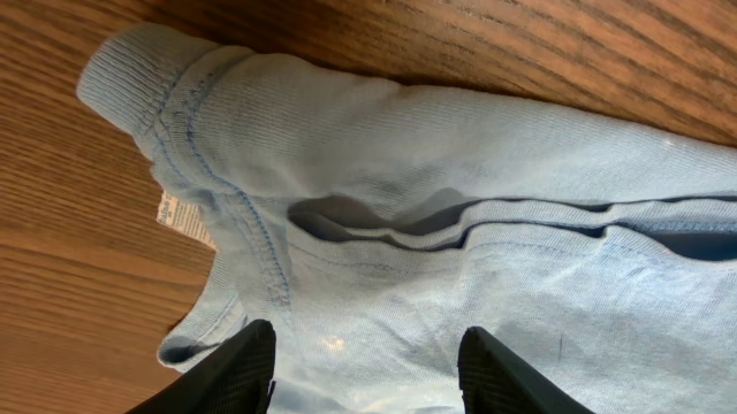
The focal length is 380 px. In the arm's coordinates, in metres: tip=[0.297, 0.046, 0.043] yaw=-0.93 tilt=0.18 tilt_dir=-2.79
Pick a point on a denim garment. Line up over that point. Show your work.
Denim garment: pixel (426, 211)
Going straight down, the gripper lands at: (373, 237)
Gap right in the picture ≈ 0.017 m
Gap up in the picture ≈ 0.010 m
Picture right, in the arm's axes = (cos(yaw), sin(yaw)) = (cos(-0.93), sin(-0.93)) = (0.598, -0.802)
Picture up, in the arm's axes = (-sin(yaw), cos(yaw)) = (0.802, 0.598)
Move = gap right × picture right + gap up × picture up = 0.017 × (0.598, -0.802) + 0.010 × (0.802, 0.598) = (0.018, -0.008) m
New position = tip + move = (0.297, 0.046) + (0.018, -0.008) = (0.315, 0.038) m
Length of the move = √(0.018² + (-0.008)²) = 0.01970 m
Lined up to begin with (within 0.02 m)? 0.01970 < 0.02, so yes
